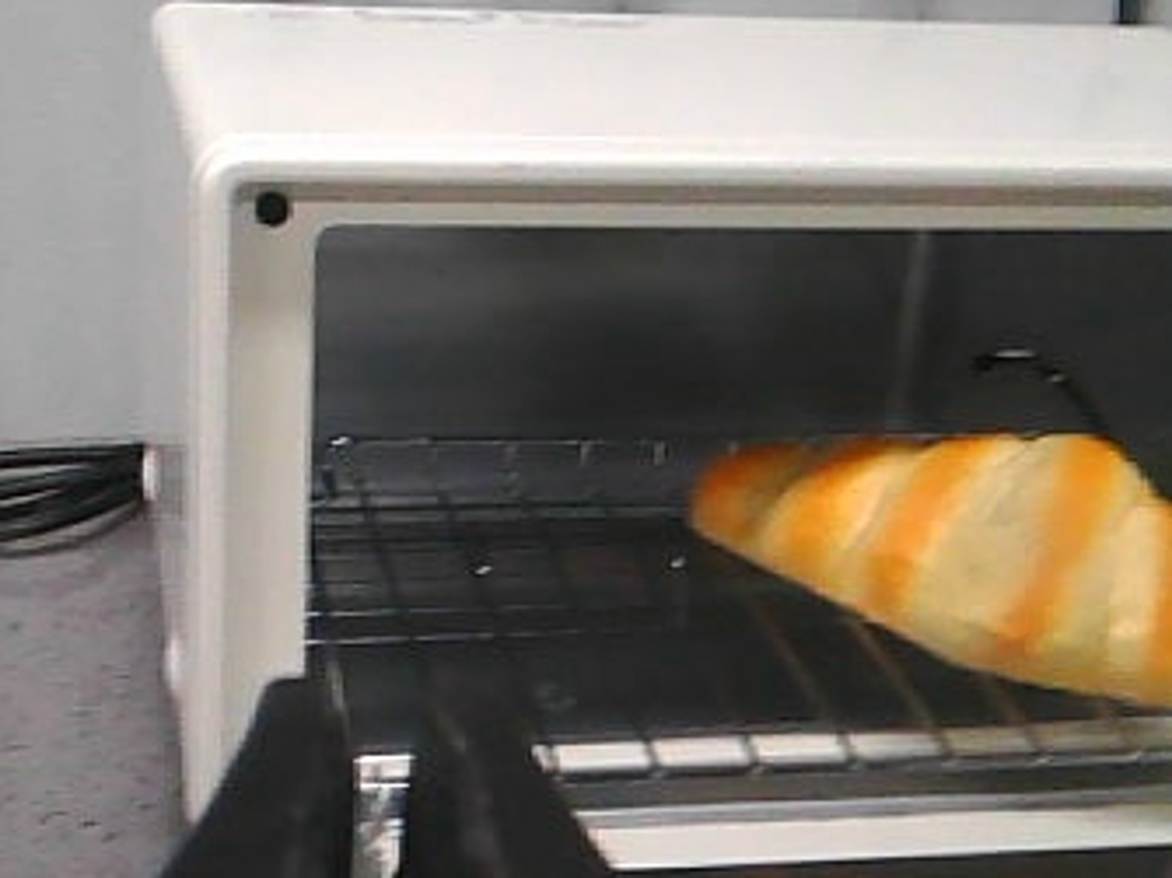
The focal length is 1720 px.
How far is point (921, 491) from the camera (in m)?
0.428
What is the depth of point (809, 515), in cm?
44.1
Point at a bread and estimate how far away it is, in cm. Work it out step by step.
Position in the image: (1030, 557)
Edges: (1008, 678), (1053, 437)
Size in pixels = √((1053 − 1008)² + (678 − 437)²) = 245 px
True size ≈ 6.1 cm
Distance from the camera = focal length × true size ÷ size in pixels = 1720 × 6.1 ÷ 245 = 42.8 cm
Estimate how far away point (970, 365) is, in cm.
60.6
